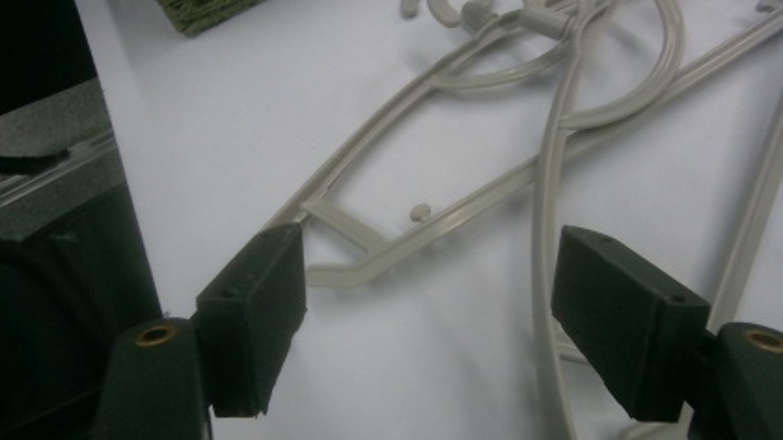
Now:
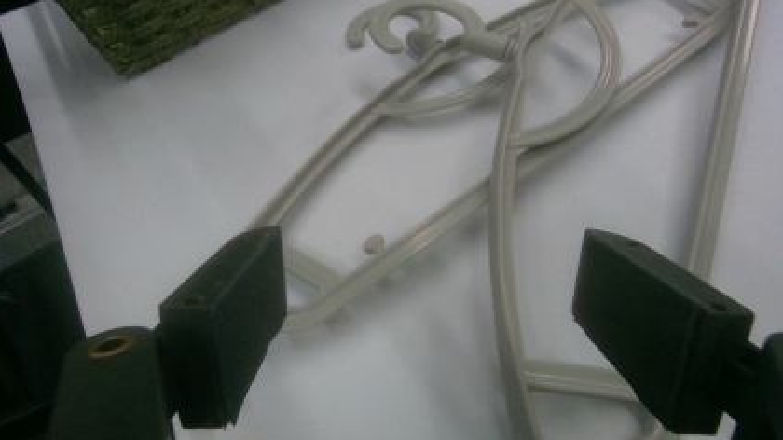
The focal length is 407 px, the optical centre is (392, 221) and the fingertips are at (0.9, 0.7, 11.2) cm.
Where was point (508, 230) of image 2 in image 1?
[552, 210]
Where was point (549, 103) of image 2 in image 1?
[603, 86]
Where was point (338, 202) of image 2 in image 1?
[386, 170]
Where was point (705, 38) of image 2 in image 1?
[778, 25]
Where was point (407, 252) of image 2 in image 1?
[447, 226]
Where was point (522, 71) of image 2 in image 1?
[580, 52]
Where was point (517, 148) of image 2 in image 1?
[567, 129]
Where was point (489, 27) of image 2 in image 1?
[548, 2]
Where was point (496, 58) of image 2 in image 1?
[553, 37]
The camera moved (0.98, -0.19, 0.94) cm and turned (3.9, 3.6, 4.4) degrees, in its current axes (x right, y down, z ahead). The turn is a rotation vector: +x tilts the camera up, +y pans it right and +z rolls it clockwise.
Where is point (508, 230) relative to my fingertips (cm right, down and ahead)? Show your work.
In image 1: (552, 210)
Lens distortion: small
Without the rotation = (552, 210) rotated by (-3.9, -3.6, -4.4) degrees = (523, 227)
Shift in x = 523 − 508 = 15 px
Pixels from centre = 523 − 392 = 131 px
Depth = (focal length × move right − pixels from centre × move ahead) ÷ shift = (407 × 0.98 − 131 × 0.94) ÷ 15 = (398.86 − 123.14) ÷ 15 = 275.72 ÷ 15 = 18.4 cm
Right of the camera = (x − centre x) × depth ÷ focal length = (508 − 392) × 18.4 ÷ 407 = 5.2 cm
Down from the camera = (y − centre y) × depth ÷ focal length = (230 − 221) × 18.4 ÷ 407 = 0.4 cm
Offset = (right, down, depth) − fingertips = (5.2, 0.4, 18.4) − (0.9, 0.7, 11.2) = (4.3, -0.3, 7.2) cm
Between the fingers? no
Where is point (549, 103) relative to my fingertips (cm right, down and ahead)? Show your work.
In image 1: (603, 86)
Lens distortion: small
Without the rotation = (603, 86) rotated by (-3.9, -3.6, -4.4) degrees = (558, 106)
Shift in x = 558 − 549 = 9 px, too small to triangulate
Estimated depth ≈ 23.0 cm
Right of the camera = (x − centre x) × depth ÷ focal length = (549 − 392) × 23.0 ÷ 407 = 8.9 cm
Down from the camera = (y − centre y) × depth ÷ focal length = (103 − 221) × 23.0 ÷ 407 = -6.7 cm
Offset = (right, down, depth) − fingertips = (8.9, -6.7, 23.0) − (0.9, 0.7, 11.2) = (8.0, -7.4, 11.8) cm
Between the fingers? no
